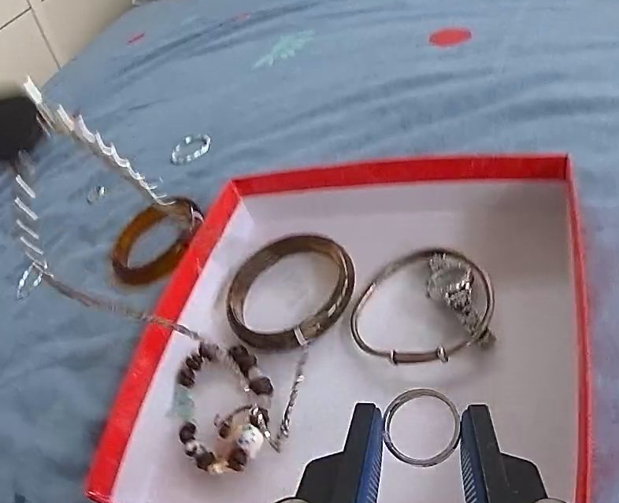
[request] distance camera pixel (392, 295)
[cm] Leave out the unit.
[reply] 24.4
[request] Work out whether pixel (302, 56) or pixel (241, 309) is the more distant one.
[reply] pixel (302, 56)
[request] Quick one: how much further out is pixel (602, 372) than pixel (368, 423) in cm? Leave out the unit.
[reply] 6.3
